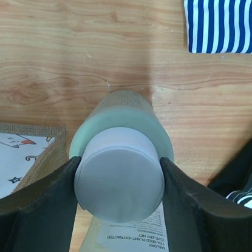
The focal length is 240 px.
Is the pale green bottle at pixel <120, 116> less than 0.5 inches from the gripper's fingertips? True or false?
False.
